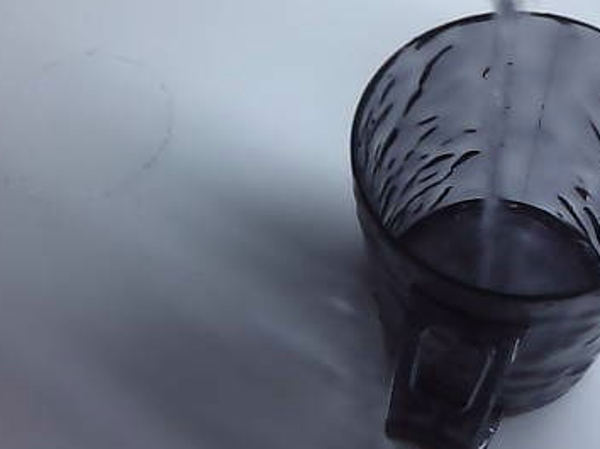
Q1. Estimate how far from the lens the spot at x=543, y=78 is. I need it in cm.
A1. 19.7 centimetres

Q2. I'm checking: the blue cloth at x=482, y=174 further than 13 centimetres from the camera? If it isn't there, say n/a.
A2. n/a

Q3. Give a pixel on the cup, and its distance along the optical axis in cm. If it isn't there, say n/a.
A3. x=524, y=219, 25.0 centimetres

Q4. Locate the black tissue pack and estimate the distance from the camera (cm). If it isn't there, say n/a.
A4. n/a

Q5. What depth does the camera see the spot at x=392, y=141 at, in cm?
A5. 20.1 centimetres

